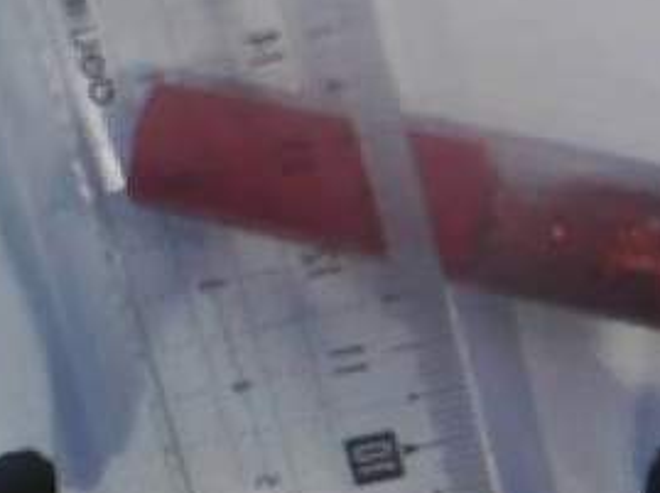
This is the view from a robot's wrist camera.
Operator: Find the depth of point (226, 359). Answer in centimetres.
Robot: approximately 11.6 centimetres
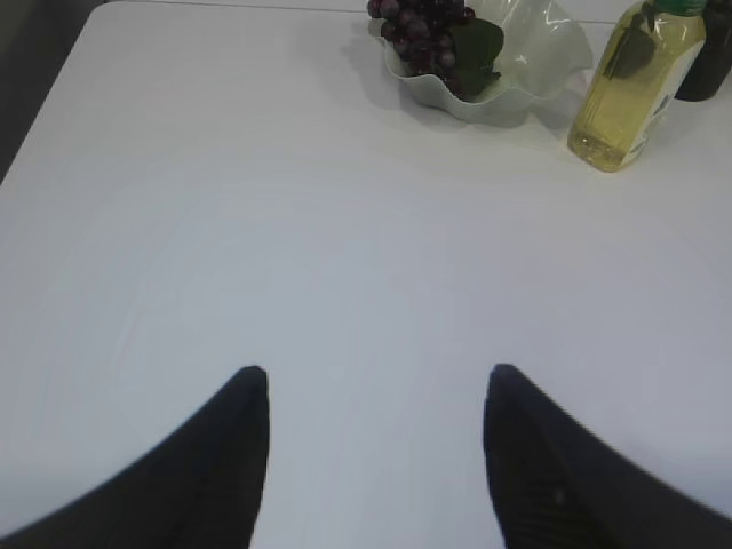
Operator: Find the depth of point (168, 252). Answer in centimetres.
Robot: approximately 43.5 centimetres
